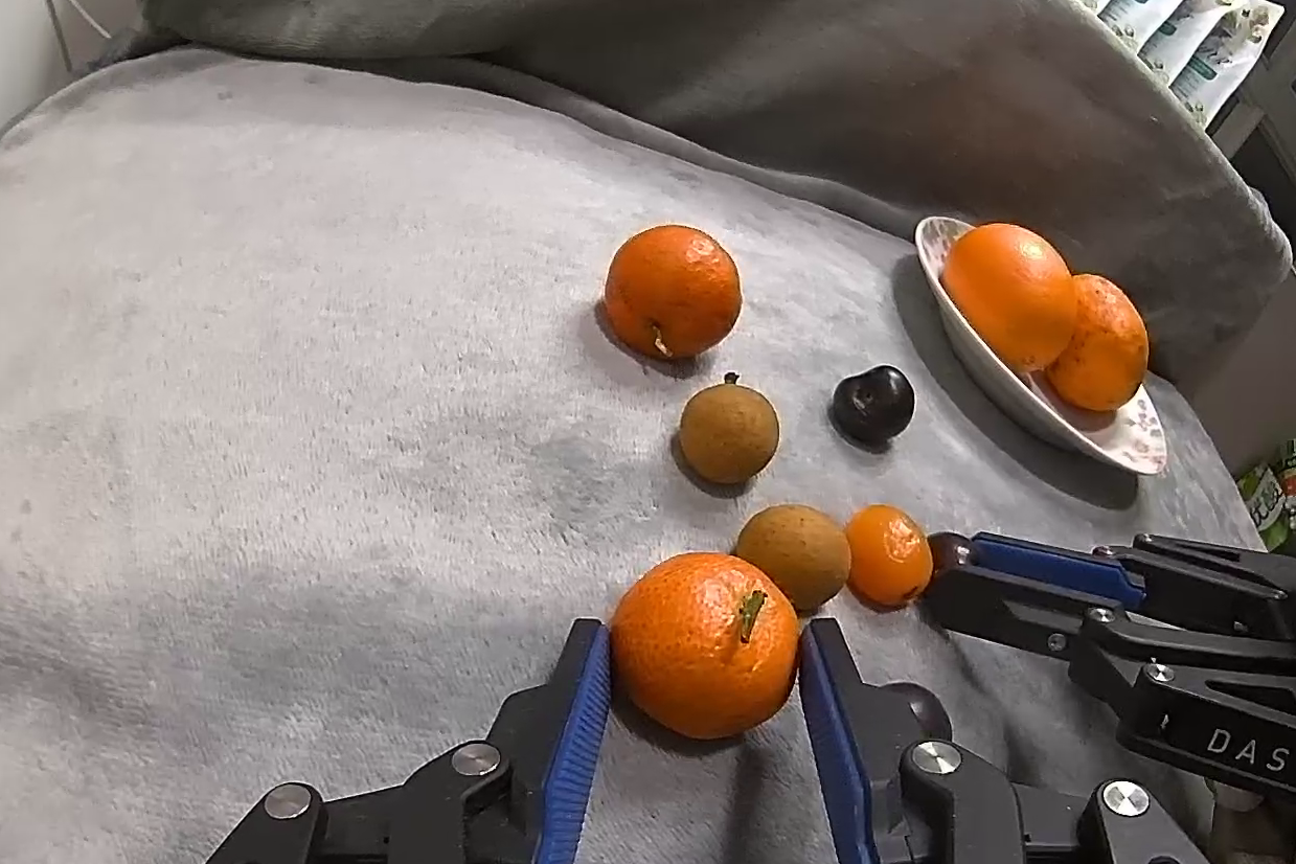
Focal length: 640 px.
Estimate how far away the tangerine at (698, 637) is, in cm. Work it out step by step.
Physical span ≈ 3.5 cm
Edge pixels: (643, 574), (769, 719)
Span in pixels = √((769 - 643)² + (719 - 574)²) = 192 px
Depth = focal length · physical span / span in pixels = 640 · 3.5 / 192 = 11.7 cm
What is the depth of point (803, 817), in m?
0.121
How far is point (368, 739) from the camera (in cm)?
9.6
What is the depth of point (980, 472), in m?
0.234
